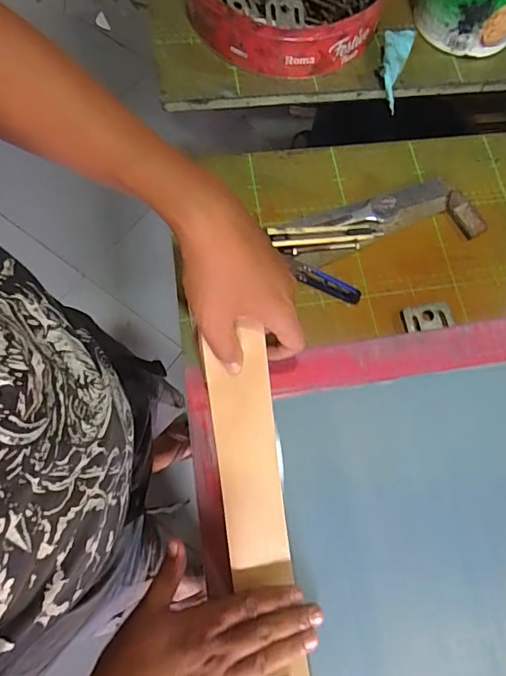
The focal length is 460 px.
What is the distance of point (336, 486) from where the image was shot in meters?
0.415

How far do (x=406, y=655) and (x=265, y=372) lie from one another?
24.7 centimetres

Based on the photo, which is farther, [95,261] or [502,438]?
[95,261]

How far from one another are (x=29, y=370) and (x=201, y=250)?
0.122 meters

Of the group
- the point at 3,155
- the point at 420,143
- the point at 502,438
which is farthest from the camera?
the point at 3,155

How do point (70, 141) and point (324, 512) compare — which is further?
point (324, 512)

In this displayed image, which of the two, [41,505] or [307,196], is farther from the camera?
[307,196]

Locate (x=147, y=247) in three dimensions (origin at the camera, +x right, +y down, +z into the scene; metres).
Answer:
(-0.328, -0.289, 1.451)

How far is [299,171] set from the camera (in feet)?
1.748

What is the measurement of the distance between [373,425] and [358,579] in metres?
0.123

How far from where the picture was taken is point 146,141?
0.997 ft

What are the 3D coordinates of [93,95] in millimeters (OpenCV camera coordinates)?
(-105, -162, 301)

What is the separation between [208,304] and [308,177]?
290 mm

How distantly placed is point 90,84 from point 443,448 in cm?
40.1

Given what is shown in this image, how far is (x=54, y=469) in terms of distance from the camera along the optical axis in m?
0.285

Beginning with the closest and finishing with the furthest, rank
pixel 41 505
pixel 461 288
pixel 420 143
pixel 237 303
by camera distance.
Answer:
pixel 41 505 < pixel 237 303 < pixel 461 288 < pixel 420 143

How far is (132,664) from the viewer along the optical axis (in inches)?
13.56

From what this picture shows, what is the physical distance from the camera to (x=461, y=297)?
491 mm

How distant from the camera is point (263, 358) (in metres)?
0.360

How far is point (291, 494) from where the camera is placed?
415 mm

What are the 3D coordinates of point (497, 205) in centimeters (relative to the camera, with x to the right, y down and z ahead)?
(29.7, -16.1, 52.8)

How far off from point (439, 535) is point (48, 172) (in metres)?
1.347

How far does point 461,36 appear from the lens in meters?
0.556
